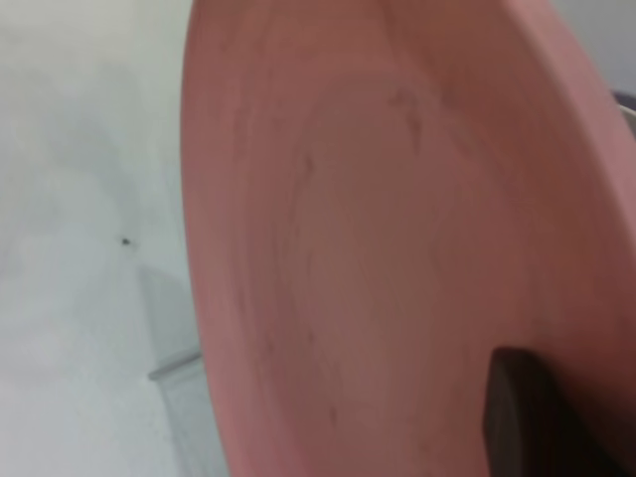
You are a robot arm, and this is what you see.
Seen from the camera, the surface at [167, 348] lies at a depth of 37.0 centimeters.
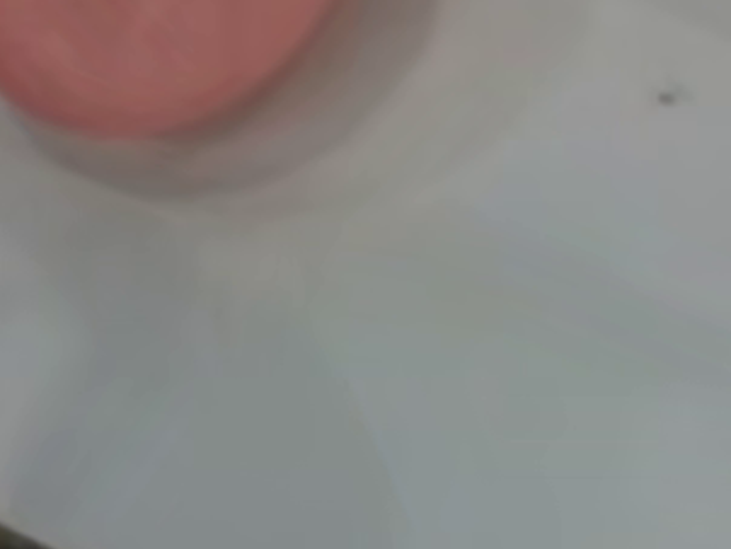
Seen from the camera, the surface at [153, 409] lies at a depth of 52.5 centimeters.
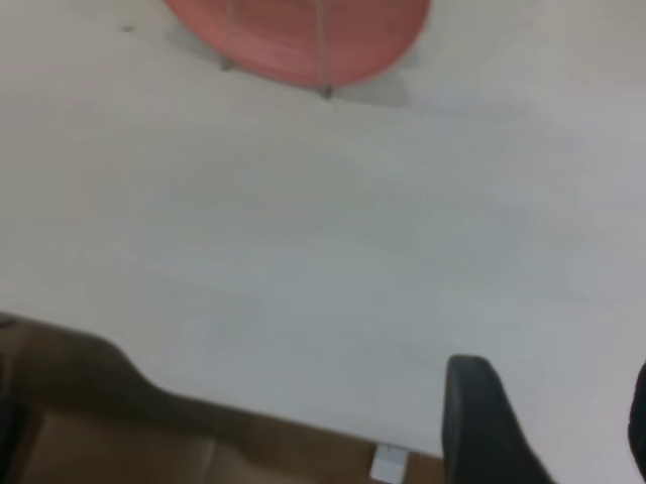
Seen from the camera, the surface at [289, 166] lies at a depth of 45.8 centimeters.
